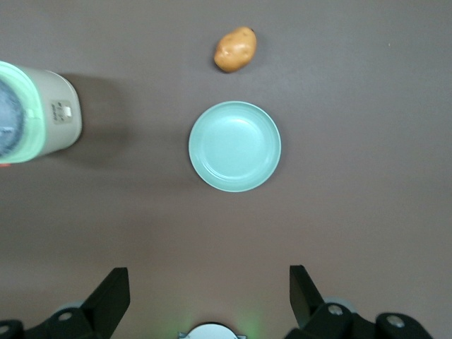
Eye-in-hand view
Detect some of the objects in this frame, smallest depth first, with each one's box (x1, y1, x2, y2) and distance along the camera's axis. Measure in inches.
1. white plastic container: [0, 61, 82, 164]; 17.2 in
2. brown potato: [214, 27, 257, 73]; 20.2 in
3. turquoise plate: [189, 101, 281, 192]; 23.7 in

